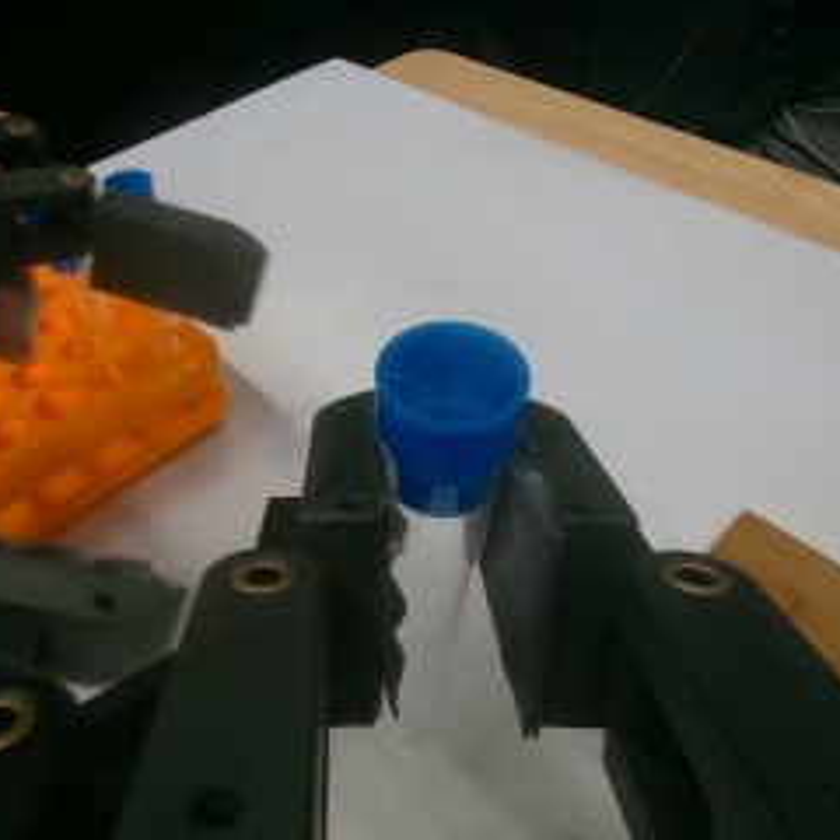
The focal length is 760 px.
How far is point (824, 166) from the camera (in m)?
1.57
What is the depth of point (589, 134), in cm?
51.6
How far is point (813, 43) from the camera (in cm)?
169.9
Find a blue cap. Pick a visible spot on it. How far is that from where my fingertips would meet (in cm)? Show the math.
Where the fingertips would meet: at (419, 464), depth ≈ 11.2 cm
Blue cap: at (449, 365), depth ≈ 7.4 cm
Forward = object depth - fingertip depth = 7.4 - 11.2 = -3.8 cm
Right of the fingertips ≈ 0.0 cm
Down from the fingertips ≈ -1.2 cm
Total distance = √(forward² + right² + down²) = √((-3.8)² + 0.0² + (-1.2)²) = 4.0 cm
